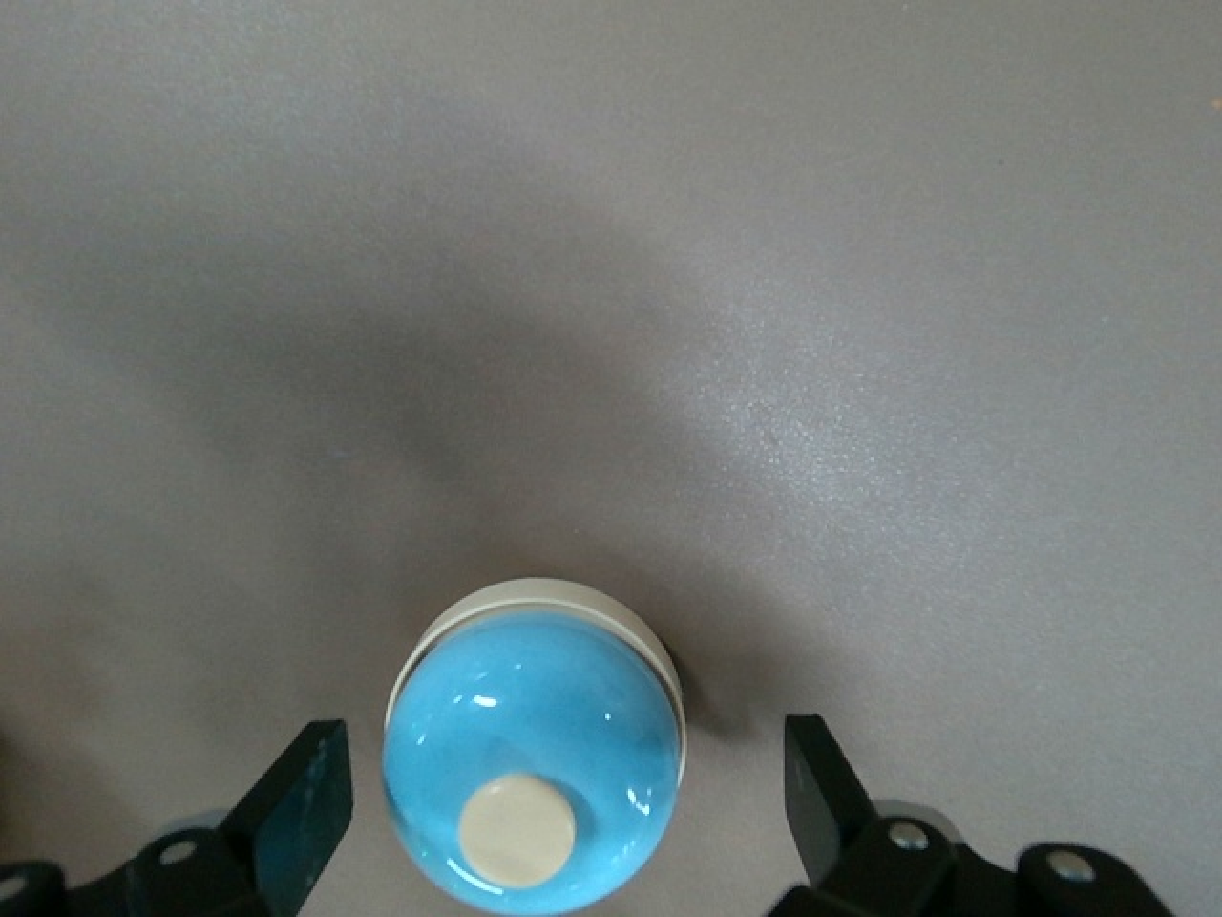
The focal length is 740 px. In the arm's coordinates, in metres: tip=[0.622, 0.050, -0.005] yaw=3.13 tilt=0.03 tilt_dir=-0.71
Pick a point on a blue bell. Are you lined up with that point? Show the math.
Blue bell: at (535, 765)
Going straight down, the gripper lands at: (566, 730)
Offset right in the picture ~ -0.002 m
Offset up in the picture ~ 0.011 m, ignoring height (the point only appears below the landing spot because of the viewpoint)
Picture right, in the arm's axes = (cos(yaw), sin(yaw)) = (cos(3.13), sin(3.13)) = (-1.000, 0.012)
Picture up, in the arm's axes = (-sin(yaw), cos(yaw)) = (-0.012, -1.000)
Move = offset right * picture right + offset up * picture up = -0.002 * (-1.000, 0.012) + 0.011 * (-0.012, -1.000) = (0.002, -0.011) m
Target = tip + move = (0.622, 0.050) + (0.002, -0.011) = (0.624, 0.039) m
Length of the move = sqrt(0.002**2 + (-0.011)**2) = 0.011 m
Lined up (within 0.02 m)? 0.011 < 0.02, so yes
